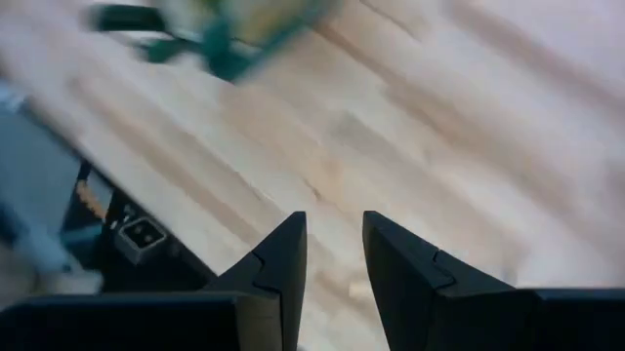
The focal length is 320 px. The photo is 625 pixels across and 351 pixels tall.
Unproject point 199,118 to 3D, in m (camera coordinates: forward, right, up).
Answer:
(0.381, -0.133, 0.067)

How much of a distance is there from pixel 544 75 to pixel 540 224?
0.124m

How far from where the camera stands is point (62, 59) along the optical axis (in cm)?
45.1

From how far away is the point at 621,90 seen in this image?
0.768 feet

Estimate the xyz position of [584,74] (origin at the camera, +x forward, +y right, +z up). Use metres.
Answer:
(0.240, 0.210, 0.076)

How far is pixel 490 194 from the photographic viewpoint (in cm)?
28.1

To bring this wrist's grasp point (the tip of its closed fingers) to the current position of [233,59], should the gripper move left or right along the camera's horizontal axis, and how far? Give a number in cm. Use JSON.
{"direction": "left", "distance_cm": 5.8}

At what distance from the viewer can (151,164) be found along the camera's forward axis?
42.6 cm

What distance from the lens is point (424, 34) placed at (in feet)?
0.903

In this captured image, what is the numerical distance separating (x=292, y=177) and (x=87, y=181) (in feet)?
1.141

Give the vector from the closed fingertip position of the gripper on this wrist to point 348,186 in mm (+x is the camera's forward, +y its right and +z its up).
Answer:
(220, 29, 5)

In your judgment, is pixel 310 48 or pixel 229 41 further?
pixel 310 48

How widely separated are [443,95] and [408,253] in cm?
24.1

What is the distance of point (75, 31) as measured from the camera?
42.9cm

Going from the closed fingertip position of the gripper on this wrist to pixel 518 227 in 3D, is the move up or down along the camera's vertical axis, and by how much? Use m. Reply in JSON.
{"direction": "down", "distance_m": 0.029}

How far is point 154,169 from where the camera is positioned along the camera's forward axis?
426 millimetres

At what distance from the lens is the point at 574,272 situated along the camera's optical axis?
26.8 cm

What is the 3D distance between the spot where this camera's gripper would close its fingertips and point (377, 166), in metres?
0.213

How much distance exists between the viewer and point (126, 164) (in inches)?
17.51

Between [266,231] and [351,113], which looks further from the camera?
[266,231]

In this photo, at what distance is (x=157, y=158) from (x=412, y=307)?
0.419 metres

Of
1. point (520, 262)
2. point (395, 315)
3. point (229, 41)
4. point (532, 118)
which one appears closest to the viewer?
point (395, 315)

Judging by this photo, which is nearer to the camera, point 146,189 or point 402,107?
point 402,107

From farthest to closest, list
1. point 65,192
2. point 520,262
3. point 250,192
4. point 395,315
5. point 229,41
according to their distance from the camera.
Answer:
point 65,192, point 250,192, point 520,262, point 229,41, point 395,315

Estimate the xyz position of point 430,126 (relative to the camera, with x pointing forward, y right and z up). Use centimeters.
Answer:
(28.8, 10.9, 4.3)

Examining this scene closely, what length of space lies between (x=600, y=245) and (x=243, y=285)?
1.052 ft

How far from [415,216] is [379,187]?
45mm
